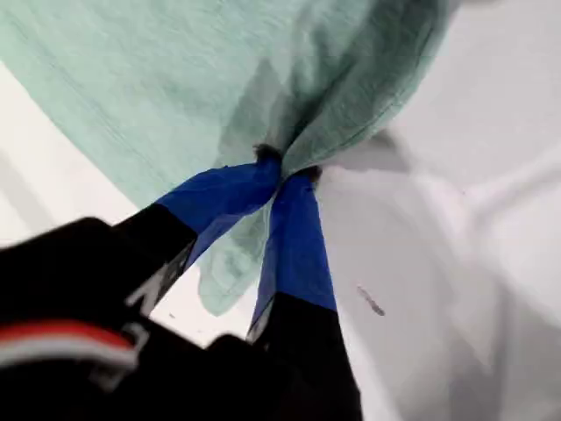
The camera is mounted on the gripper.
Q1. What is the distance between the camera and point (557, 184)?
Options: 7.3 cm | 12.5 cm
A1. 12.5 cm

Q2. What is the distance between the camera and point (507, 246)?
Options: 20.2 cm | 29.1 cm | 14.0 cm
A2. 14.0 cm

